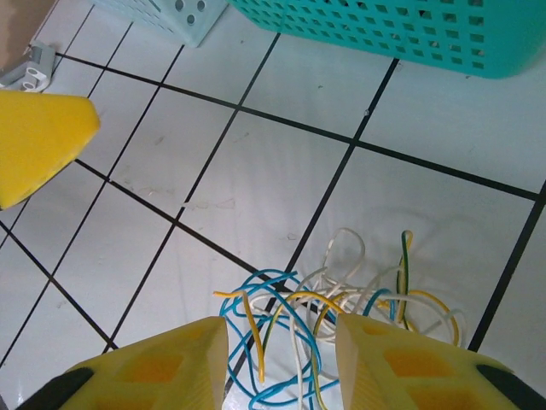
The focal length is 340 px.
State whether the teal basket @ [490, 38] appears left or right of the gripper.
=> right
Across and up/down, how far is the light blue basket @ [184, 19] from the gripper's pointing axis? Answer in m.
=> left: 0.076 m, then up: 0.089 m
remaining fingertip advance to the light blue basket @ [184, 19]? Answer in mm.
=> 249 mm
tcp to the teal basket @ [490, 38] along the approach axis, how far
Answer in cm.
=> 9.3 cm
